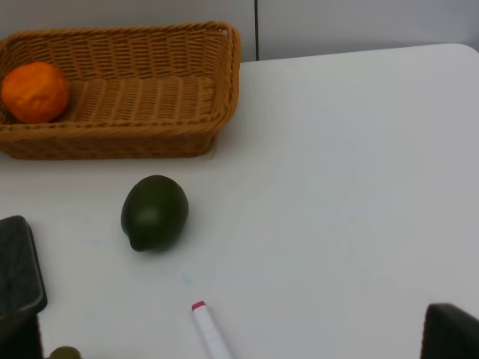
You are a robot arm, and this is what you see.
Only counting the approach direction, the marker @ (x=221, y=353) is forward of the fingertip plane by 21.3 cm.
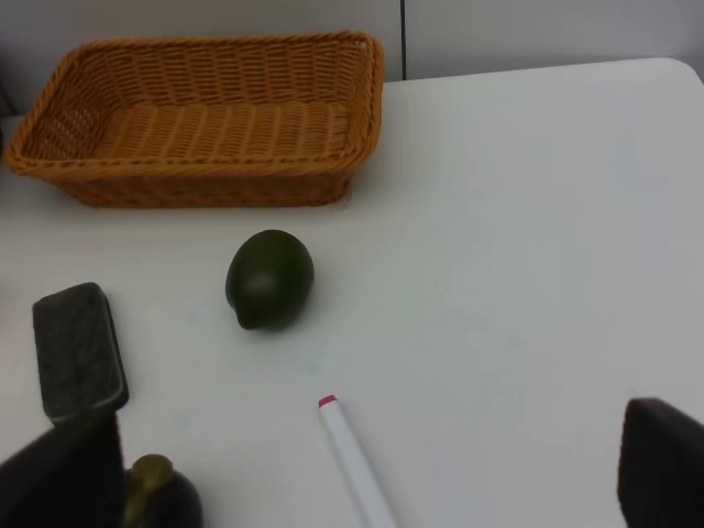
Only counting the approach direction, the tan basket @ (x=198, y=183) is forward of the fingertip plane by 41.6 cm.
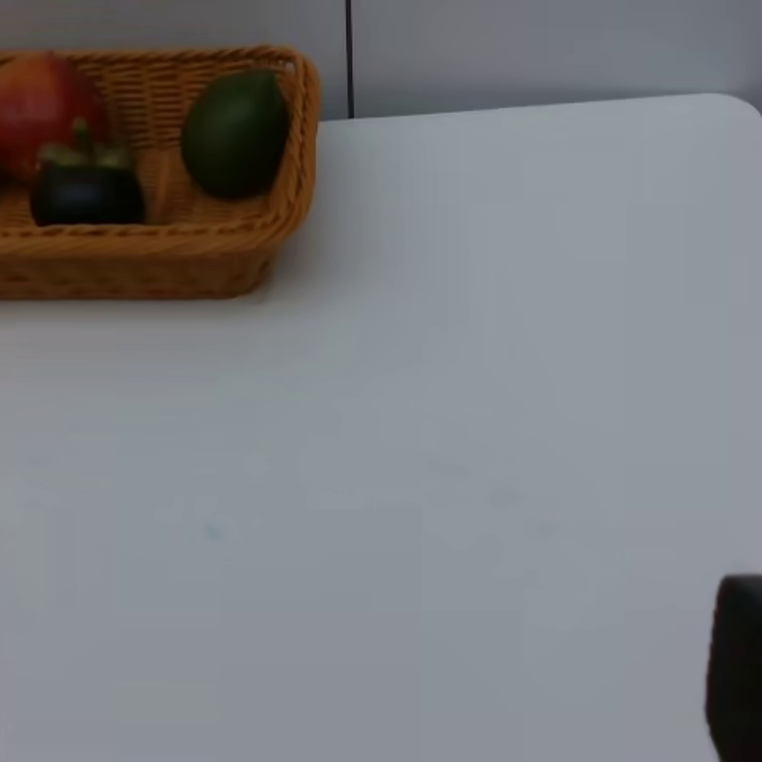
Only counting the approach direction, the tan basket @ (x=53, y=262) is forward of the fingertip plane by 40.9 cm.
